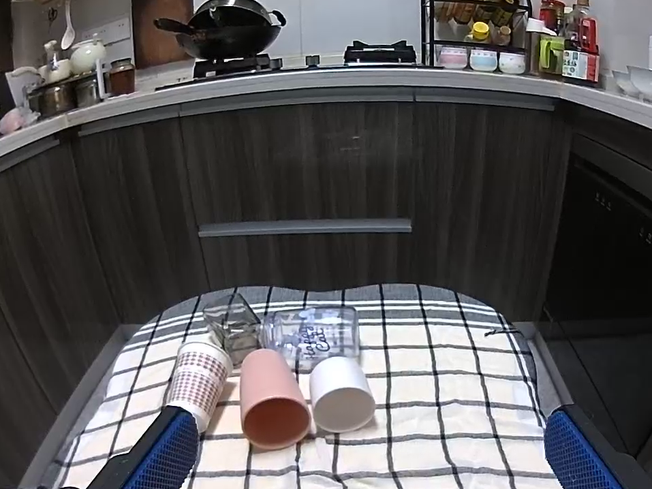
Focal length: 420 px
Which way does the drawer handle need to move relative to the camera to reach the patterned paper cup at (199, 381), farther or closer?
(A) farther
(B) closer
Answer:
B
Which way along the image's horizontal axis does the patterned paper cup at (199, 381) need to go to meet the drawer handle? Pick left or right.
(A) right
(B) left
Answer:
A
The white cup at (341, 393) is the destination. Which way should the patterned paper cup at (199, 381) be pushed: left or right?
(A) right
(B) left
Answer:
A
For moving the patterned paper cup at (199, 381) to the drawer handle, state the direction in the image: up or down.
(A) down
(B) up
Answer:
B
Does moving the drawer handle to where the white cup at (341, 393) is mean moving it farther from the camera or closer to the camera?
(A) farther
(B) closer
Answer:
B
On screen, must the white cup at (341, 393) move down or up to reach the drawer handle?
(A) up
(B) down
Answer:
A
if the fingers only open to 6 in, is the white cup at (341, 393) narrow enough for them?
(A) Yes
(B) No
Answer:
A
